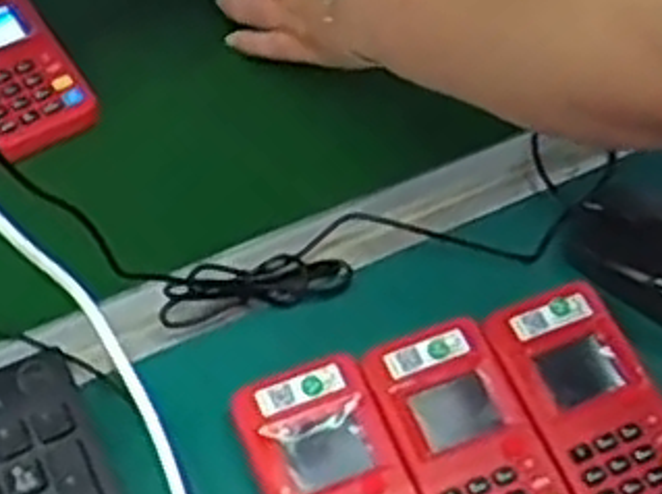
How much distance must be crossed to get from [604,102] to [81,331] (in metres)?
0.263

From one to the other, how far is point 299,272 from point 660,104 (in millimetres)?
206

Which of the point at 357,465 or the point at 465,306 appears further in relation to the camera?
the point at 465,306

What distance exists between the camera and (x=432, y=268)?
0.583 metres

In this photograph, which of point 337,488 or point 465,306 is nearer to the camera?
point 337,488

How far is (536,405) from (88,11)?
55.2cm

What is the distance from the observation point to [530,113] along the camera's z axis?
0.495 m

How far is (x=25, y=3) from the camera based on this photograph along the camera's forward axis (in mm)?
662

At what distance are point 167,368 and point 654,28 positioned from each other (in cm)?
27.7

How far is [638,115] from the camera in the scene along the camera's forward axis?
17.54 inches

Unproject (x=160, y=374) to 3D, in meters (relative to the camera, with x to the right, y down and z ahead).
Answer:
(-0.079, 0.059, 0.563)

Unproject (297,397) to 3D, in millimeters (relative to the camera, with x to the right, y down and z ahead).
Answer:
(-15, 66, 531)

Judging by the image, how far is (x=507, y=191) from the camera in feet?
2.035

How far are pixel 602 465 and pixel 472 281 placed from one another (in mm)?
110

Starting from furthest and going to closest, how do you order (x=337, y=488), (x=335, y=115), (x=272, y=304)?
1. (x=335, y=115)
2. (x=272, y=304)
3. (x=337, y=488)

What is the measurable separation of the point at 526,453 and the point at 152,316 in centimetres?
18.2

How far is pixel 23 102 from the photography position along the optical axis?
63.7 centimetres

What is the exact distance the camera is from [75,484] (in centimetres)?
51.2

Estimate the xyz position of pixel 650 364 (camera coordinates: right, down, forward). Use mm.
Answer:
(154, 56, 580)

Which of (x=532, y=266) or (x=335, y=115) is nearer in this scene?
(x=532, y=266)

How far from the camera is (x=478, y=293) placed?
58.5 centimetres

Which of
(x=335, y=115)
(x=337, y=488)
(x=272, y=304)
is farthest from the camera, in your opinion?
(x=335, y=115)

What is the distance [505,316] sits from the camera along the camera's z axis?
0.556 meters
